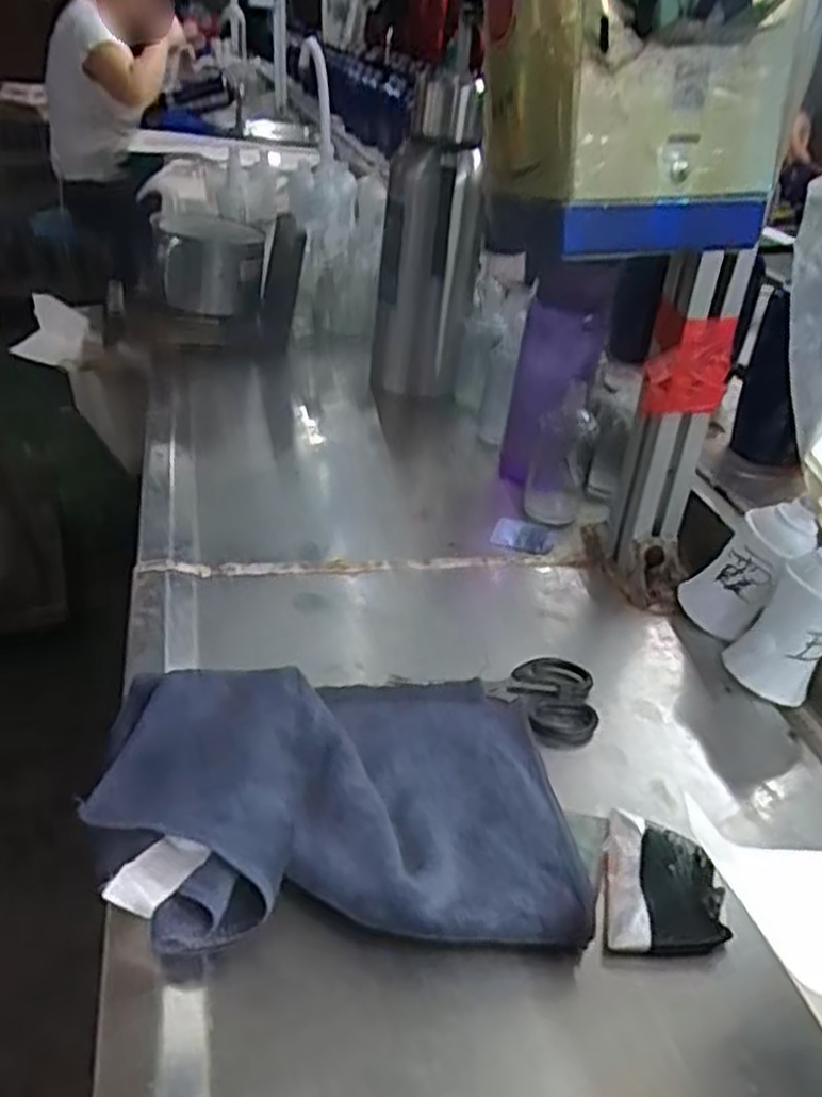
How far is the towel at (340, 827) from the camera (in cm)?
45.4
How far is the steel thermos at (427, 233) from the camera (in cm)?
90.3
